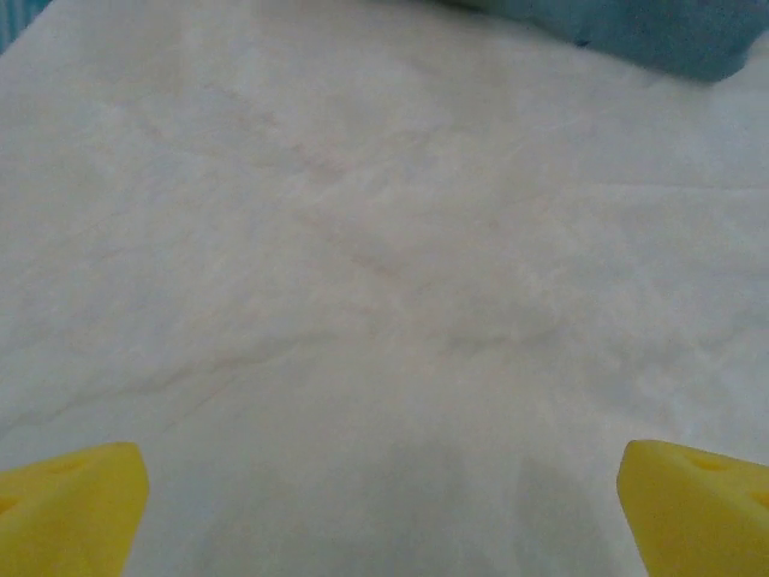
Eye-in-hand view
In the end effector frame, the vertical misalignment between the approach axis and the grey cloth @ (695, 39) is 8 cm up.
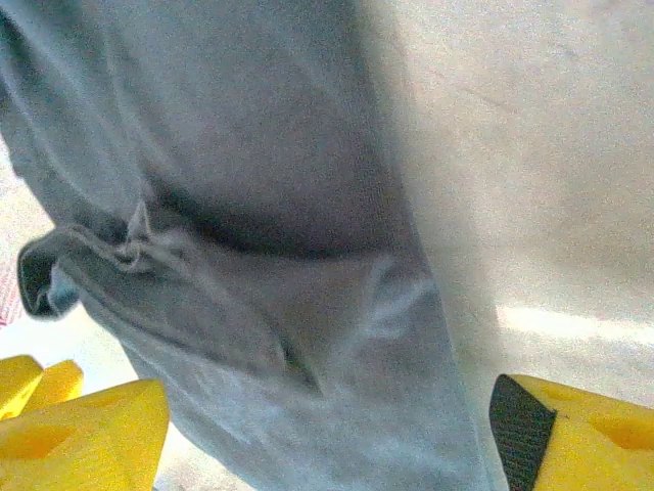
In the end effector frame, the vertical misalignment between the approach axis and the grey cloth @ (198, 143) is 4 cm up.
